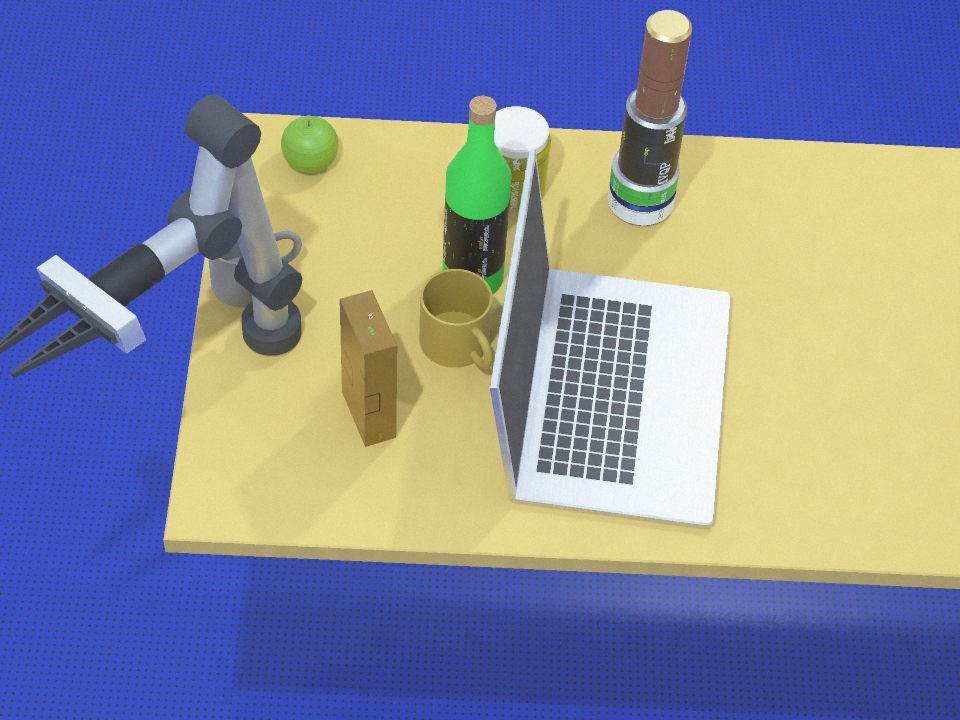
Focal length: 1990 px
From the camera, how far is the can at column 650, row 144, in centimetres? Number only. Answer: 240
Need depth of the laptop at column 607, row 386 from the camera. Measure in centimetres. Number only. Answer: 235
What's the depth to the bottle at column 478, row 200, in centimetres? Number only. Answer: 229
I'd like the distance from the camera to the box at column 368, row 367. Measure in centimetres. Number only. Answer: 218
Point column 883, row 528 vs point column 721, row 57, which is nearer the lens? Answer: point column 883, row 528
How far is the laptop at column 607, row 386 located from the box at column 368, row 367, in centimetres? Number only. Answer: 32
What's the camera depth reading for point column 650, row 499, in centimetres? Number only. Answer: 226
I need to know which is nearer the camera, point column 474, row 225 or point column 623, row 585. Answer: point column 474, row 225
